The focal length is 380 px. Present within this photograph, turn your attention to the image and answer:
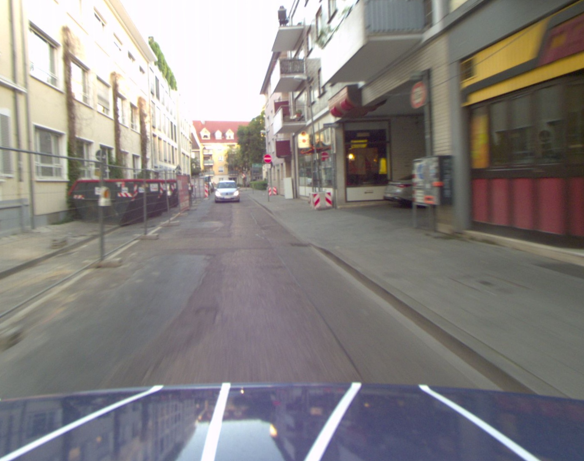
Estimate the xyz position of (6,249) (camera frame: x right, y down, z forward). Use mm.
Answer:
(-7744, 551, 9318)

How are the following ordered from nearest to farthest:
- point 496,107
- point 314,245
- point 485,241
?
point 496,107 < point 485,241 < point 314,245

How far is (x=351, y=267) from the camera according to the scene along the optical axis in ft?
23.9

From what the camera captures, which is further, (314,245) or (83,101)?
(83,101)

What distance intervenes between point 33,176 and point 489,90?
45.4 feet

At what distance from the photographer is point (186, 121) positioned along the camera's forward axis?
64075mm

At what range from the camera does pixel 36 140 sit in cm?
1307

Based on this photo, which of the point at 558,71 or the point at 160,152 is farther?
the point at 160,152

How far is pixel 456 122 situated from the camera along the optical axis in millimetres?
8264

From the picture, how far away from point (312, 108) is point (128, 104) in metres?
13.8

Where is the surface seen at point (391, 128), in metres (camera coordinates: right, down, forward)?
(4.12, -4.46, 17.32)

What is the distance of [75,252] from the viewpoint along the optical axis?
9959mm

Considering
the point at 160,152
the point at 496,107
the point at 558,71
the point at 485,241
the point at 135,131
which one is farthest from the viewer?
the point at 160,152

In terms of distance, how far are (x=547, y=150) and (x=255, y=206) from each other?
1763 centimetres

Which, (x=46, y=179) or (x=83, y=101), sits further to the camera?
(x=83, y=101)

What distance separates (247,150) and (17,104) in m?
51.5

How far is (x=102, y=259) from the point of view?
27.4ft

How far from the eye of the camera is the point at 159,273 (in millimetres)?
6947

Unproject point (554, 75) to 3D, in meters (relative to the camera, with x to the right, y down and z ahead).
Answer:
(3.64, -2.24, 6.01)

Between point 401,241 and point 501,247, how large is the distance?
2.27 meters

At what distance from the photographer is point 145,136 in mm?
29387

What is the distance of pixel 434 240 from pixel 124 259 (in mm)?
6941

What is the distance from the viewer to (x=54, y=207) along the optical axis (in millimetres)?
14130
